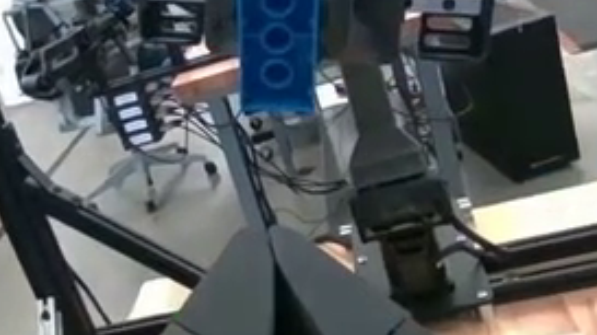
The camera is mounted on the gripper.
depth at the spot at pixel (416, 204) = 2.2 feet
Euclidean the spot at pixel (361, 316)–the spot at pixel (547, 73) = 8.6 feet
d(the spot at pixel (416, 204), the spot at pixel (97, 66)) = 5.5 feet
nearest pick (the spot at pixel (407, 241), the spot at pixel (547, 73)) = the spot at pixel (407, 241)
